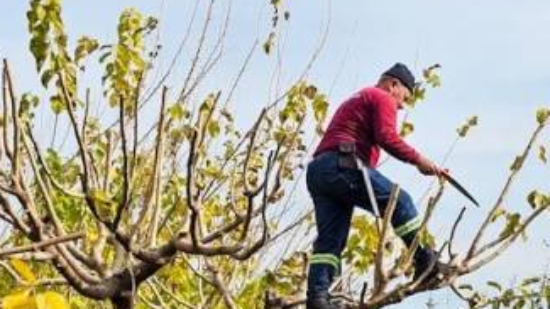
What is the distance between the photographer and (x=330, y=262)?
11.9m

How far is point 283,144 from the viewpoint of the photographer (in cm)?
1296

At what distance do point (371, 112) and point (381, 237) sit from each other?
2271mm

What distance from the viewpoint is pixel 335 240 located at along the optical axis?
482 inches

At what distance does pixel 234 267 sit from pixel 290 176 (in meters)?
2.22

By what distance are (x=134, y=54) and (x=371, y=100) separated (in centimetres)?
102

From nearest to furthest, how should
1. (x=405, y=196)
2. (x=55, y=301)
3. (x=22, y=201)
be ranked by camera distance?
1. (x=55, y=301)
2. (x=22, y=201)
3. (x=405, y=196)

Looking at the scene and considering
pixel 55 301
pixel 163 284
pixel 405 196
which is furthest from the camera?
pixel 163 284

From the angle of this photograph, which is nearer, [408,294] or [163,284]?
[408,294]

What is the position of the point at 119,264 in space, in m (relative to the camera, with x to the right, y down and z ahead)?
(-0.78, 0.55, 14.57)

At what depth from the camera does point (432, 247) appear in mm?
11508

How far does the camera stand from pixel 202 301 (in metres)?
13.3

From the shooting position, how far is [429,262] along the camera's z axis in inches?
439

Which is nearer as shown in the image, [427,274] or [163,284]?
[427,274]

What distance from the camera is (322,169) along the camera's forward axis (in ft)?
40.2

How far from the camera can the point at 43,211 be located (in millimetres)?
15909

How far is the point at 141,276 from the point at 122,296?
0.14 meters

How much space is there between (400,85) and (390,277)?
216cm

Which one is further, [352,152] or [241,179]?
[241,179]

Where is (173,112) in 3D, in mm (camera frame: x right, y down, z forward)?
(-492, -205, 14007)

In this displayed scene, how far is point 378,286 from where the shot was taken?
10415 millimetres

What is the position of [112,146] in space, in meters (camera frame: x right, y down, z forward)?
(-0.85, -0.04, 15.12)

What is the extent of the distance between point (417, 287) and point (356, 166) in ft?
4.52
